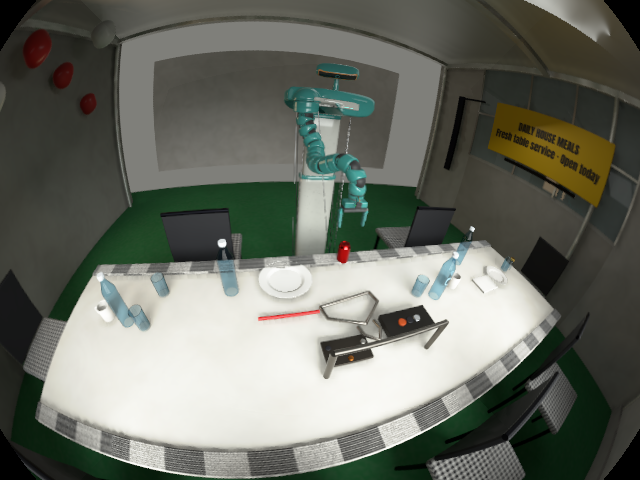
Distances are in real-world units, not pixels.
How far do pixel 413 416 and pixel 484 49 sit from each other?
3.980m

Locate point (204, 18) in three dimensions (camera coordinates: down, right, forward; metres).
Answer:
(-3.202, -1.669, 1.767)

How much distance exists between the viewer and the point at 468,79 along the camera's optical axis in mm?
2643

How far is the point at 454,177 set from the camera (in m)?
3.542

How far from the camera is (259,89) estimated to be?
447.6cm

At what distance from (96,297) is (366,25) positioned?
421.3 cm

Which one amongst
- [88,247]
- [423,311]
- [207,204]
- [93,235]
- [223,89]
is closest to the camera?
[423,311]

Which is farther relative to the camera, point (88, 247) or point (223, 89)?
point (223, 89)

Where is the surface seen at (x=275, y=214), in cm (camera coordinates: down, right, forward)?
(-37.5, -65.5, 323.5)

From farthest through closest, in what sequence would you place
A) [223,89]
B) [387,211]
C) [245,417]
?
[223,89] → [387,211] → [245,417]

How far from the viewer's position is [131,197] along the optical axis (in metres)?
3.150

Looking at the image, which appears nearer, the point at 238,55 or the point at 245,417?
the point at 245,417

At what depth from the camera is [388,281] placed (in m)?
1.133

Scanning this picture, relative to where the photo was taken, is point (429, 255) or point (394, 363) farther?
point (429, 255)

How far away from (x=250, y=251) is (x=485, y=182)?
3.656 meters

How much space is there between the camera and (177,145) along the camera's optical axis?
4.638 meters

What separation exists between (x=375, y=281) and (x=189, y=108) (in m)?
5.841

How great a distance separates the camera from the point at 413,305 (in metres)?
0.997

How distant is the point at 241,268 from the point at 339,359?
650mm

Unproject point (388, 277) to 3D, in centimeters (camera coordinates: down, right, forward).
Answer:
(20.3, 37.0, 116.1)

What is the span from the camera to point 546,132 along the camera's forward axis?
1.553 m

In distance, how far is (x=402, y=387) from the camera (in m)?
0.645

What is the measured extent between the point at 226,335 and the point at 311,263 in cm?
57.3
